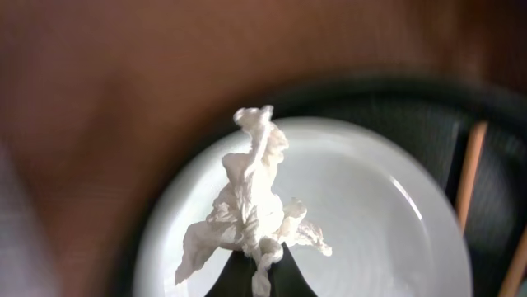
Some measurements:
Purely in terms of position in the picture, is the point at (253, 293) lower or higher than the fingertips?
Lower
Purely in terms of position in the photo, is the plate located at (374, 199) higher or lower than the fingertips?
Higher
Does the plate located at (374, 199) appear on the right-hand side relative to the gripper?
Yes
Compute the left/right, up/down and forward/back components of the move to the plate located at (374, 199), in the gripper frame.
Right by 7.2 cm, down by 3.3 cm, forward by 7.0 cm
